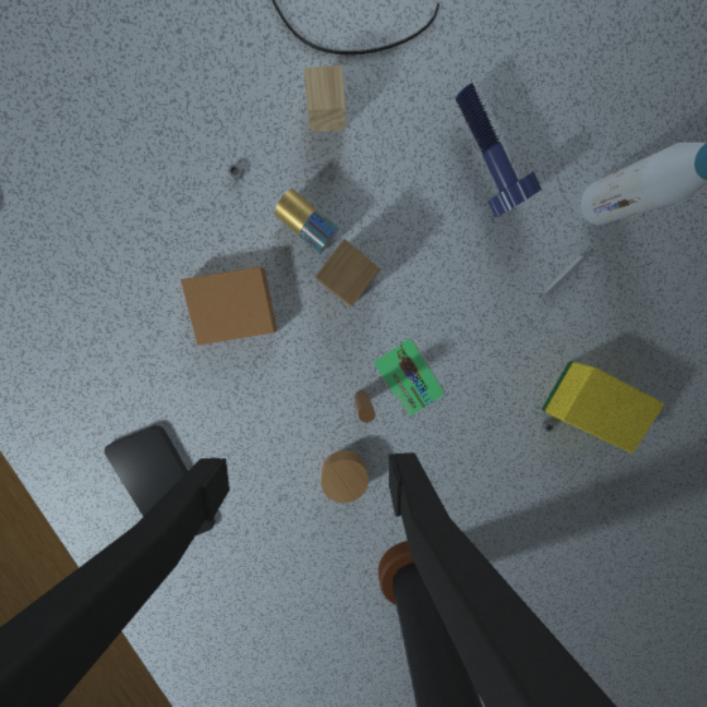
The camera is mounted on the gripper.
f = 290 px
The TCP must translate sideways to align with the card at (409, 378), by nine centimetres to the right.
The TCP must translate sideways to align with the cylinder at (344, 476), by one centimetre to the right.
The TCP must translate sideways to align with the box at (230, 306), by eleven centimetres to the left.
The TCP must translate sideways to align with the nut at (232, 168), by eleven centimetres to the left.
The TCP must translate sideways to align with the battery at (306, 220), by three centimetres to the left.
